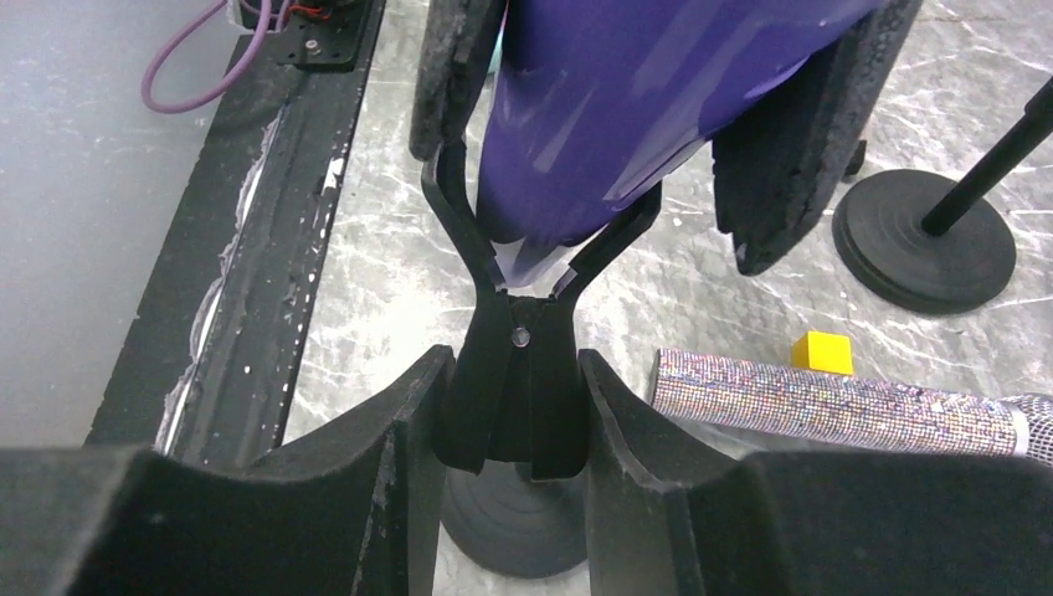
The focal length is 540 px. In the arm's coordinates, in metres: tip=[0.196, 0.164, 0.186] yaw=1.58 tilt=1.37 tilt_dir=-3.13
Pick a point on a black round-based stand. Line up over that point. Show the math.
Black round-based stand: pixel (513, 518)
Spot straight below the gripper: (515, 363)
Offset right in the picture ≈ -0.012 m
Offset up in the picture ≈ -0.020 m
Picture right, in the arm's axes = (cos(yaw), sin(yaw)) = (cos(1.58), sin(1.58)) = (-0.009, 1.000)
Picture up, in the arm's axes = (-sin(yaw), cos(yaw)) = (-1.000, -0.009)
Move = offset right * picture right + offset up * picture up = -0.012 * (-0.009, 1.000) + (-0.020) * (-1.000, -0.009) = (0.020, -0.012) m
Target = tip + move = (0.196, 0.164) + (0.020, -0.012) = (0.216, 0.152) m
Distance to move = sqrt(0.020^2 + (-0.012)^2) = 0.023 m
Lined up before the move (within 0.02 m)? 0.023 >= 0.02, so no
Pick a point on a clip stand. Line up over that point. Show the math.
Clip stand: pixel (513, 404)
Spot straight below the gripper: (515, 363)
Offset right in the picture ≈ 0.002 m
Offset up in the picture ≈ -0.020 m
Picture right, in the arm's axes = (cos(yaw), sin(yaw)) = (cos(1.58), sin(1.58)) = (-0.009, 1.000)
Picture up, in the arm's axes = (-sin(yaw), cos(yaw)) = (-1.000, -0.009)
Move = offset right * picture right + offset up * picture up = 0.002 * (-0.009, 1.000) + (-0.020) * (-1.000, -0.009) = (0.020, 0.002) m
Target = tip + move = (0.196, 0.164) + (0.020, 0.002) = (0.216, 0.166) m
Distance to move = sqrt(0.020^2 + 0.002^2) = 0.02010 m
Lined up before the move (within 0.02 m)? 0.02010 >= 0.02, so no
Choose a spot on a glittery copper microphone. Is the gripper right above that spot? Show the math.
Glittery copper microphone: pixel (776, 400)
Spot straight below the gripper: (515, 363)
Offset right in the picture ≈ 0.132 m
Offset up in the picture ≈ 0.036 m, ignoring height (the point only appears below the landing spot because of the viewpoint)
Picture right, in the arm's axes = (cos(yaw), sin(yaw)) = (cos(1.58), sin(1.58)) = (-0.009, 1.000)
Picture up, in the arm's axes = (-sin(yaw), cos(yaw)) = (-1.000, -0.009)
Move = offset right * picture right + offset up * picture up = 0.132 * (-0.009, 1.000) + 0.036 * (-1.000, -0.009) = (-0.037, 0.132) m
Target = tip + move = (0.196, 0.164) + (-0.037, 0.132) = (0.159, 0.296) m
Distance to move = sqrt((-0.037)^2 + 0.132^2) = 0.137 m
Lined up (within 0.02 m)? 0.137 >= 0.02, so no
